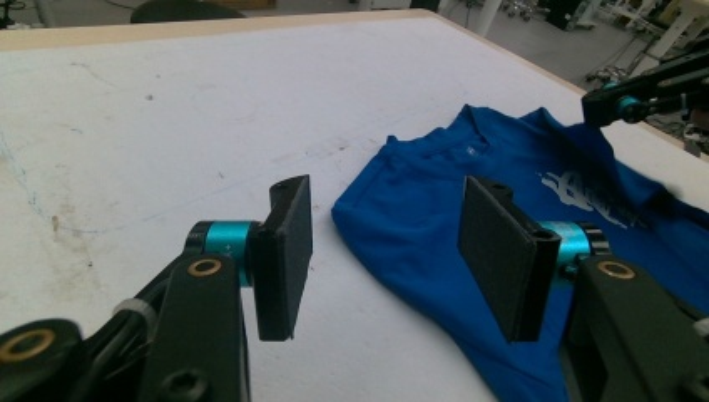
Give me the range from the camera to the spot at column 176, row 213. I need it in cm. Roughly 20.4 cm from the viewpoint.
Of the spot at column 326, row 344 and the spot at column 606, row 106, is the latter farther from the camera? Yes
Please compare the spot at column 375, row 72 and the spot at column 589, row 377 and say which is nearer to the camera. I'd say the spot at column 589, row 377.
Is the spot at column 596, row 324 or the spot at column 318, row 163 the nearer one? The spot at column 596, row 324 sits closer.
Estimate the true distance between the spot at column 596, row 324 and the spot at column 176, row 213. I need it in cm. I'd say 20.1 cm.
